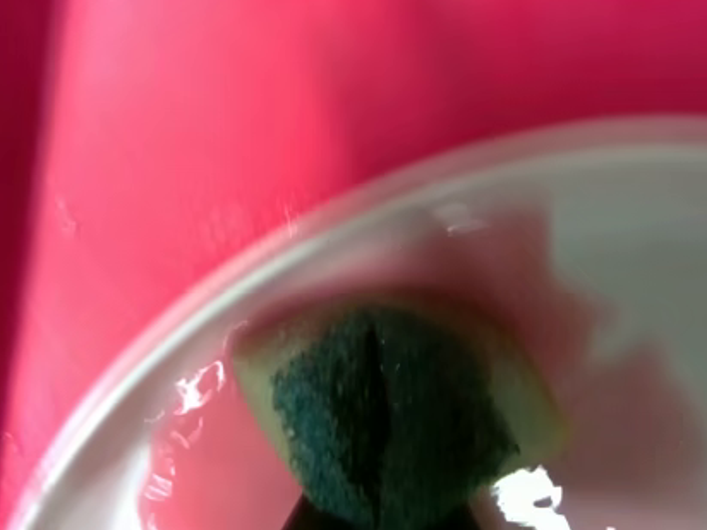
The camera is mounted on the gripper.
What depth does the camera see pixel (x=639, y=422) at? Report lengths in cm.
9.5 centimetres
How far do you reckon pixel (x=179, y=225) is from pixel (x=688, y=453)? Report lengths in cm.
9.6 centimetres
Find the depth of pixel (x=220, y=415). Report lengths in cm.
9.3 centimetres
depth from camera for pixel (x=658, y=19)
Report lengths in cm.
8.0 centimetres
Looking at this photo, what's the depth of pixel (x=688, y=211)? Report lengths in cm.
8.2 centimetres
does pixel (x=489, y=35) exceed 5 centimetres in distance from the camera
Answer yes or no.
Yes
